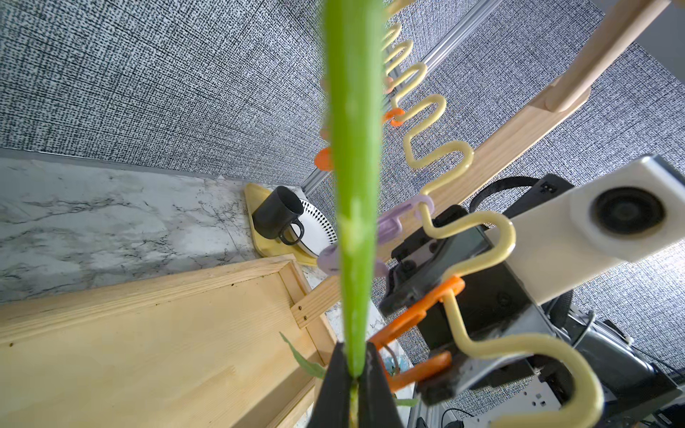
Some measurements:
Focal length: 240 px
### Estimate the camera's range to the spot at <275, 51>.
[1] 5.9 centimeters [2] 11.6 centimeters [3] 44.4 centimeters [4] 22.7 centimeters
[3] 44.4 centimeters

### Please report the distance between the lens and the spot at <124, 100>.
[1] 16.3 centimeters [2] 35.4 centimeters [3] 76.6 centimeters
[2] 35.4 centimeters

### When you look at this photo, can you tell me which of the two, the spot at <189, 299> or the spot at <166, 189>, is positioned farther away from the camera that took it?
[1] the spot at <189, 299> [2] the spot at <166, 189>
[2] the spot at <166, 189>

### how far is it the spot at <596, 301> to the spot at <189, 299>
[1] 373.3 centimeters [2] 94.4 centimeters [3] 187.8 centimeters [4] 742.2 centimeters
[2] 94.4 centimeters

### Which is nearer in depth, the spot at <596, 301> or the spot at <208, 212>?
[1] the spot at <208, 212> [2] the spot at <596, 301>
[1] the spot at <208, 212>

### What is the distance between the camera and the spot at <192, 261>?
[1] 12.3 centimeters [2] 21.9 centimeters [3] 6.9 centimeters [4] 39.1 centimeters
[4] 39.1 centimeters

